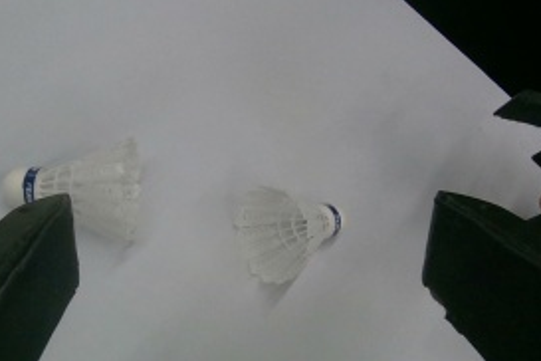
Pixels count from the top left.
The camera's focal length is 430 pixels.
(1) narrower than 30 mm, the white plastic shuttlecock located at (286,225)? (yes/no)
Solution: no
